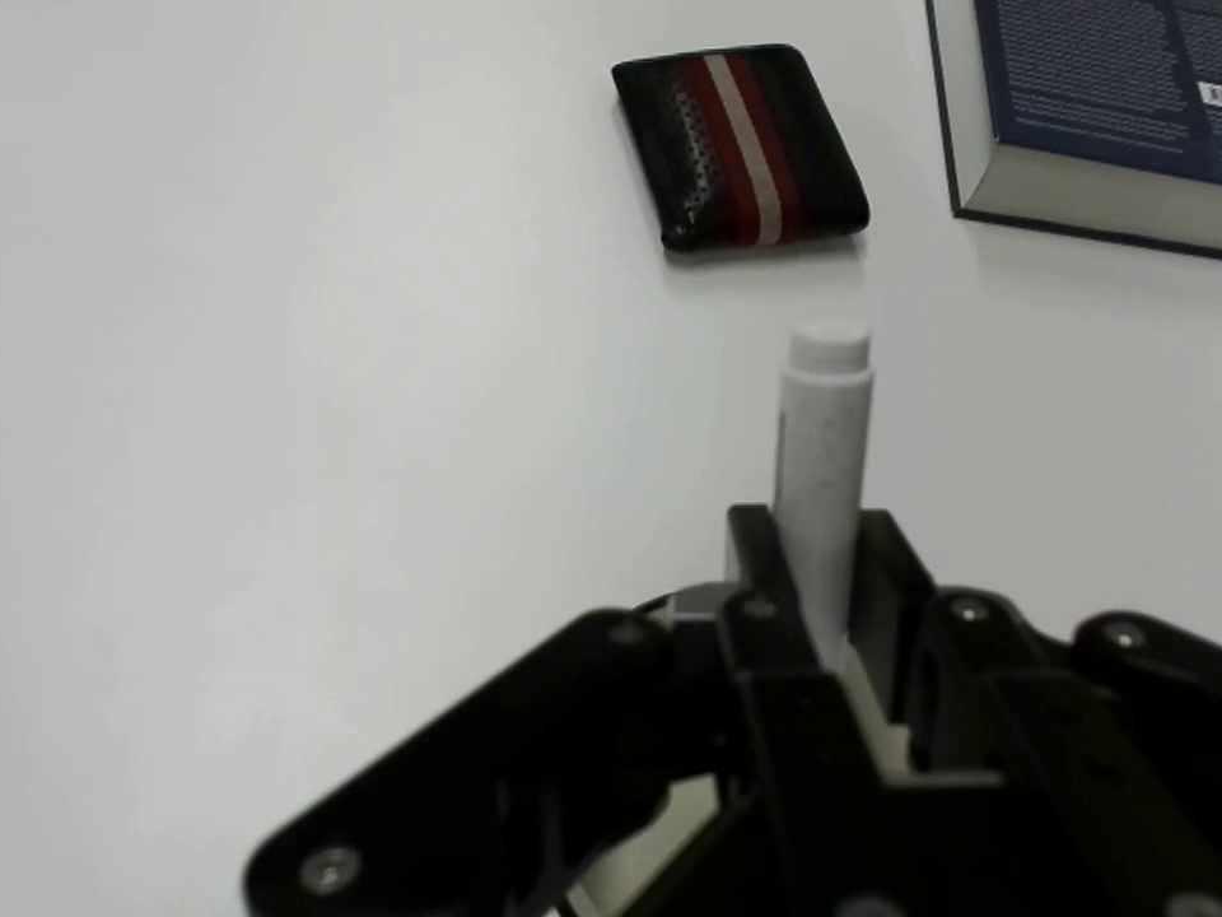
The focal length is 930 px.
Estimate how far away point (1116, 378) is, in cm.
40.3
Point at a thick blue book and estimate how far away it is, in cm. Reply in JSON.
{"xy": [1189, 190], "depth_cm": 41.2}
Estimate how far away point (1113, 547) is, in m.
0.365
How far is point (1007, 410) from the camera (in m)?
0.387
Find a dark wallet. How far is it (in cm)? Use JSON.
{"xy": [736, 154], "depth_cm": 39.0}
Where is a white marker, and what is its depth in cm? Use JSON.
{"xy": [825, 446], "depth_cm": 15.3}
